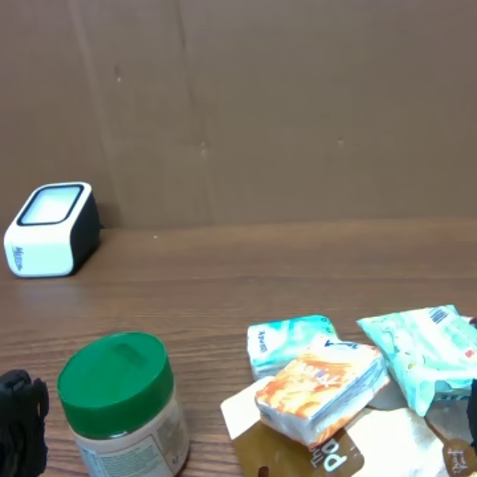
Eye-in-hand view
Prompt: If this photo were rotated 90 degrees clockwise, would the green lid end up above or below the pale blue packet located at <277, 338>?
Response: above

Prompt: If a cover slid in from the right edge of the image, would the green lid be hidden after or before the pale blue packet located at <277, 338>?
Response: after

